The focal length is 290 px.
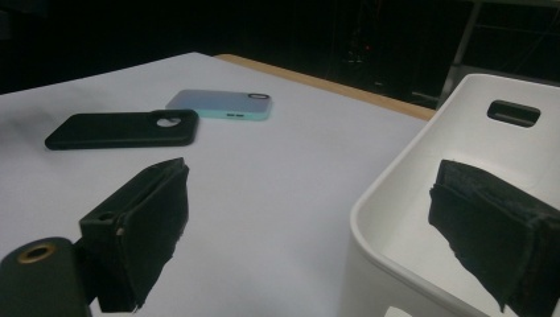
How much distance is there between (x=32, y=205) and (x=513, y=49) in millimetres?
1861

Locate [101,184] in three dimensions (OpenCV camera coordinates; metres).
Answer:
(-0.174, 0.026, 0.279)

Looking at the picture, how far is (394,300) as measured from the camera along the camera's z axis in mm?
106

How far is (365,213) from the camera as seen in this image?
0.13 metres

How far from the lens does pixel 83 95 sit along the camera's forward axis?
1.497ft

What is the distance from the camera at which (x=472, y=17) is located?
1340mm

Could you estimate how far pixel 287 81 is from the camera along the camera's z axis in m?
0.53

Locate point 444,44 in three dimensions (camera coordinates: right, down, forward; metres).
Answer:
(0.871, -0.599, 1.504)

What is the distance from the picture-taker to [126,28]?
43.00 inches

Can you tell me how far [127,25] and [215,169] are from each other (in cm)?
107.6

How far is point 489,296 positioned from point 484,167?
169 mm

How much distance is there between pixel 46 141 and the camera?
32.1 centimetres

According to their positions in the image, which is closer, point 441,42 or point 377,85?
point 441,42

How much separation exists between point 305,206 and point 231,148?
0.12 meters

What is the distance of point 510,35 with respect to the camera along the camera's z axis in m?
1.36

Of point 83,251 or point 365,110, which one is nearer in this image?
point 83,251

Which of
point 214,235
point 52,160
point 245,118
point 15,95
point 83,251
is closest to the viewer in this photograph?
point 83,251
